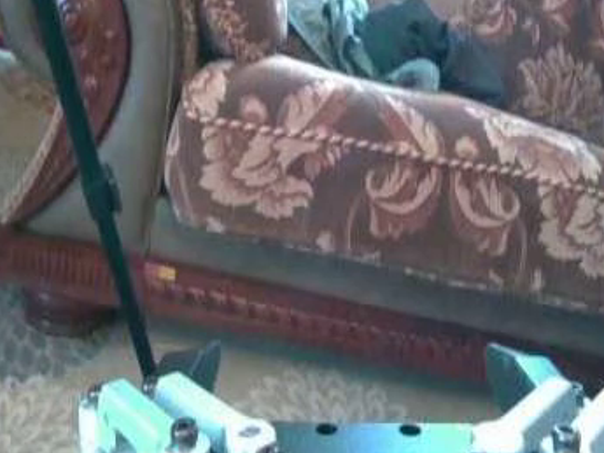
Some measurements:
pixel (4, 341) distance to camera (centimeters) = 108.7
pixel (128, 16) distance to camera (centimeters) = 96.0
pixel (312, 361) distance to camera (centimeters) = 124.1
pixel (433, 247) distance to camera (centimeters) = 101.0
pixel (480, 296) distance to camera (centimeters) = 112.2
